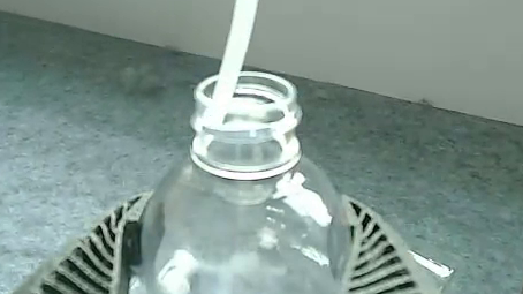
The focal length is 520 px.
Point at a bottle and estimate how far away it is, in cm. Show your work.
Position in the image: (248, 231)
Endpoints: (142, 228), (350, 228)
Span in the image = 350 − 142 = 208 px
Real span ≈ 4.6 cm
Depth = focal length × real span ÷ span in the image = 520 × 4.6 ÷ 208 = 11.5 cm
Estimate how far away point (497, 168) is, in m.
0.378
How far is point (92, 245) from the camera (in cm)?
10.7
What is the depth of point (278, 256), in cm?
10.8
